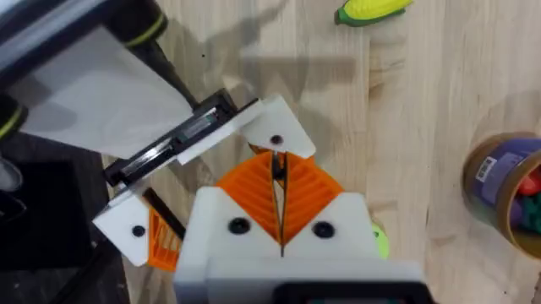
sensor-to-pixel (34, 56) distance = 9.4 centimeters.
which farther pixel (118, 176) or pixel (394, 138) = Pixel (394, 138).
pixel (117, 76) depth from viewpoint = 14.0 centimeters.
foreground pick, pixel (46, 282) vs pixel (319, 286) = Pixel (319, 286).
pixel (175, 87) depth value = 20.6 centimeters.
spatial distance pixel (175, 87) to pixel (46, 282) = 168.7 centimeters.
